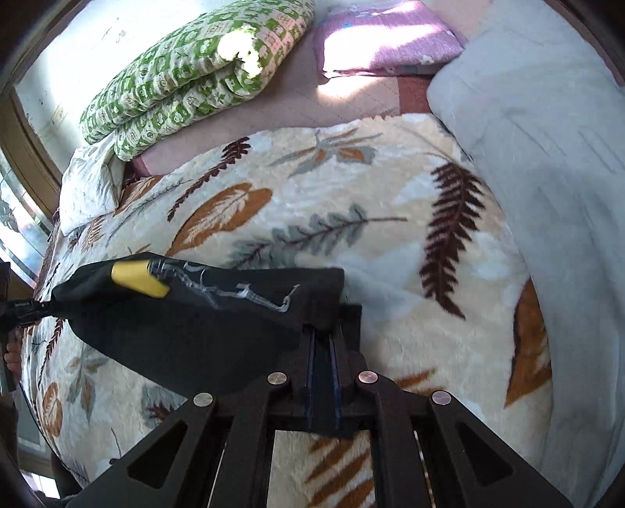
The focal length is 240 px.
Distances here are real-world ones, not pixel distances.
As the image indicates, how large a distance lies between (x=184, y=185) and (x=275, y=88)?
0.249 meters

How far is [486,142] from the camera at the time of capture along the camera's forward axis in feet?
0.604

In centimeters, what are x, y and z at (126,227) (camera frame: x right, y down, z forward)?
(-40.2, -8.5, 38.0)

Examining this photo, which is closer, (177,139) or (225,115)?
(225,115)

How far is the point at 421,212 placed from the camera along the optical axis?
0.225 m

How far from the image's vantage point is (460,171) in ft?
0.786

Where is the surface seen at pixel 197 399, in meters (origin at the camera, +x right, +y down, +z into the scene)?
(-0.040, 0.043, 0.063)

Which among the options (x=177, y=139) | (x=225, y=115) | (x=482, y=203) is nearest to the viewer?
(x=482, y=203)

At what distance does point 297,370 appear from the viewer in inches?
3.27

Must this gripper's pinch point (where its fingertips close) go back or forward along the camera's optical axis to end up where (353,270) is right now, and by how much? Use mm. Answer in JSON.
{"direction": "forward", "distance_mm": 77}

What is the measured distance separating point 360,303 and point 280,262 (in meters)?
0.088

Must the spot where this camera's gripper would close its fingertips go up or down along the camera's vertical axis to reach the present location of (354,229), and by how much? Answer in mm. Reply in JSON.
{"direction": "up", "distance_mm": 74}

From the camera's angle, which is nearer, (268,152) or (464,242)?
(464,242)

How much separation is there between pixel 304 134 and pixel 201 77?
0.222 meters

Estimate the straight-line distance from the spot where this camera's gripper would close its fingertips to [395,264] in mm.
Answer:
104

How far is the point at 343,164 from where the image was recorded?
0.983 ft

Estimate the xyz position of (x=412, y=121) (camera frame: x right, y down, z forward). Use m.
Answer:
(0.156, -0.244, 0.325)

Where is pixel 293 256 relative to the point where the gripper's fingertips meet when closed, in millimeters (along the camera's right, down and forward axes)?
(-25, -47, 100)

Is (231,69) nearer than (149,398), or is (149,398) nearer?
(149,398)

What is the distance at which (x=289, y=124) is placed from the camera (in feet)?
1.300

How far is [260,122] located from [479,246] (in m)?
0.424

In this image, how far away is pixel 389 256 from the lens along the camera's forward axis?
0.206 m

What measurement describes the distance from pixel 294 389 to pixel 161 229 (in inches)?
14.54

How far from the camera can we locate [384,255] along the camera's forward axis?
0.684 ft

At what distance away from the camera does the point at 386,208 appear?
23.7 cm

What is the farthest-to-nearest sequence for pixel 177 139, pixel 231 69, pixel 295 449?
pixel 177 139 > pixel 231 69 > pixel 295 449

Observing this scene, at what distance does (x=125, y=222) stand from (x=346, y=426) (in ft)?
1.858
